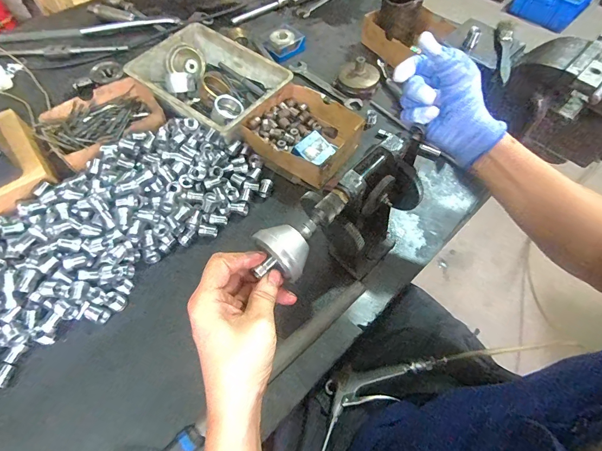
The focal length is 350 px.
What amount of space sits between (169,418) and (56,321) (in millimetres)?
178

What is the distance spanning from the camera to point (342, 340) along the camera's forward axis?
16.82 inches

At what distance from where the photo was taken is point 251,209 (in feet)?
1.72

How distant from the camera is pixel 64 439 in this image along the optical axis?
37.5cm

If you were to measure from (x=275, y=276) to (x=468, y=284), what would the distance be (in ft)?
3.26

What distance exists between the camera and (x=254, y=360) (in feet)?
0.82

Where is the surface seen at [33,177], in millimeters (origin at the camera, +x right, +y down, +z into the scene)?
(-378, -68, 492)

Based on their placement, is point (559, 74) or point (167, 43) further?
point (167, 43)

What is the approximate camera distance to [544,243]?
1.314 ft

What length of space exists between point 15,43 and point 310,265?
0.80 m

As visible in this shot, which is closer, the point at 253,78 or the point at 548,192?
the point at 548,192

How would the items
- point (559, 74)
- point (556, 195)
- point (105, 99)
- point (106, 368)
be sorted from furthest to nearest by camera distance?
1. point (105, 99)
2. point (559, 74)
3. point (106, 368)
4. point (556, 195)

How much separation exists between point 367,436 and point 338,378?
0.299 ft

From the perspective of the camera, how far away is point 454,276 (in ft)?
3.63

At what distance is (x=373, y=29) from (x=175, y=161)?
0.49m

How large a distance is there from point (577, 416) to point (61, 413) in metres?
0.48

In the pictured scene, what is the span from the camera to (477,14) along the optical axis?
2094 mm

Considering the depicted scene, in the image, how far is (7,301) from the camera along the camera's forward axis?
41.4 centimetres

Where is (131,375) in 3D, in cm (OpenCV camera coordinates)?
(-20.0, 17.8, 41.2)

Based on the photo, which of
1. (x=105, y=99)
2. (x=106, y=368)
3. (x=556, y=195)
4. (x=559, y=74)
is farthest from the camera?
(x=105, y=99)

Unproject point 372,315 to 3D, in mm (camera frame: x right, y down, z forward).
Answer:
(91, 115, 442)

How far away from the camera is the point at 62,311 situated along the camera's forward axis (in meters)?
0.42

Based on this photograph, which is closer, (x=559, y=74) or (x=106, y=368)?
(x=106, y=368)
